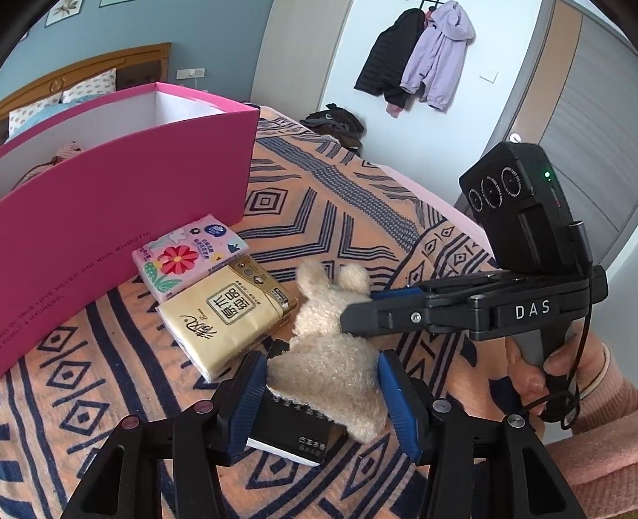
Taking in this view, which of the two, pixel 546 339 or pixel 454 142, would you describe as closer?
pixel 546 339

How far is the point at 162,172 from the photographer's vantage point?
0.141 meters

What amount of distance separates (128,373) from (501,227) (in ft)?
0.859

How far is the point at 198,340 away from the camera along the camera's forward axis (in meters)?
0.125

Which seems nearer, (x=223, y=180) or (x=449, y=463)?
(x=449, y=463)

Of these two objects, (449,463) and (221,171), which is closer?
(449,463)

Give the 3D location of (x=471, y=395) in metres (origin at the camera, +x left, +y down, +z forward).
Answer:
(-0.119, 0.102, 0.158)

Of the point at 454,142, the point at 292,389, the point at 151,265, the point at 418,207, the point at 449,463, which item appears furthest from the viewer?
the point at 454,142

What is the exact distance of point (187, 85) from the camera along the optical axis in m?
1.613

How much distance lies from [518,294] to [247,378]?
12.1 cm

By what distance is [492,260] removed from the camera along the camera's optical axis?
31.4 cm

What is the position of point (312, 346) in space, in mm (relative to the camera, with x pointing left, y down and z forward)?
(3, 39, 116)

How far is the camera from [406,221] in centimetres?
32.0

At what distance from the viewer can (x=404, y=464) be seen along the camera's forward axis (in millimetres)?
115

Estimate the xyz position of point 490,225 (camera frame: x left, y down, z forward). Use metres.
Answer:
(-0.127, -0.029, 0.165)

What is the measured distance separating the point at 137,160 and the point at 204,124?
0.050 m

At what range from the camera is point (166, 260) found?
15.3 centimetres

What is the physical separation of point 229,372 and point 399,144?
5.249 feet

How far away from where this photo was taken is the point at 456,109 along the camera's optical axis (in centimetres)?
110.7

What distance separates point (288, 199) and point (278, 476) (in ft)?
0.851

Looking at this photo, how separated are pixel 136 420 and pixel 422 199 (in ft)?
1.484

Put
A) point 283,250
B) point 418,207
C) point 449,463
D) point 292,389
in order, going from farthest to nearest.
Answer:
1. point 418,207
2. point 283,250
3. point 292,389
4. point 449,463

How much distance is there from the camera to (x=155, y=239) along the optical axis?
167mm
